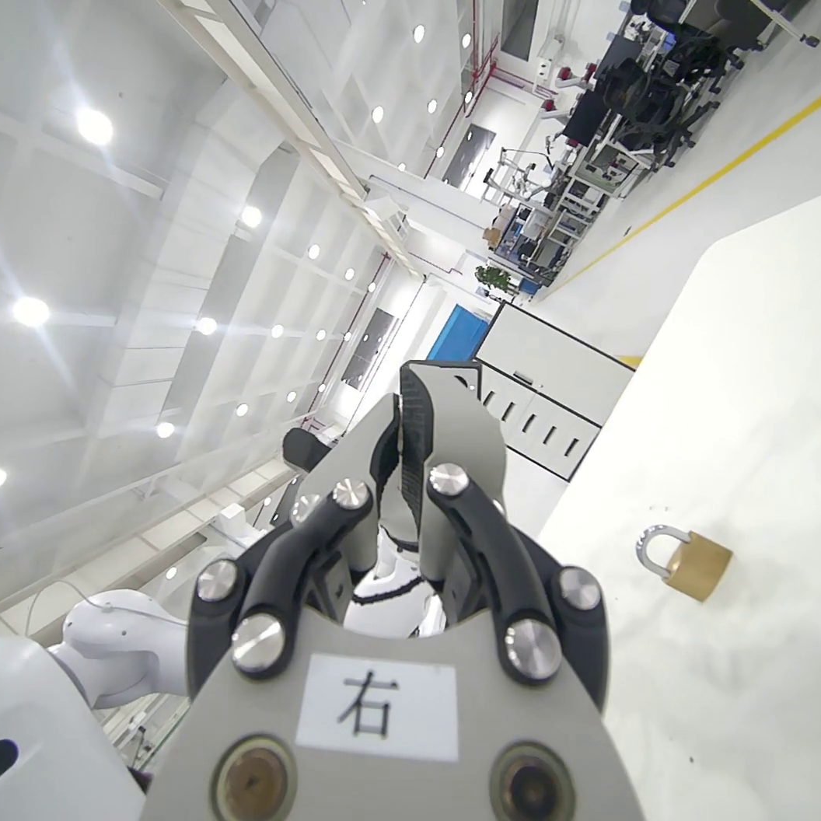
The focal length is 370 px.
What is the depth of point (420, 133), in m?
5.728
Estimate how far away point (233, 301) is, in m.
4.198
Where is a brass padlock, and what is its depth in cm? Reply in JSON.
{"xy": [696, 565], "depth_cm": 25.8}
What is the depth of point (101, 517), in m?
3.882
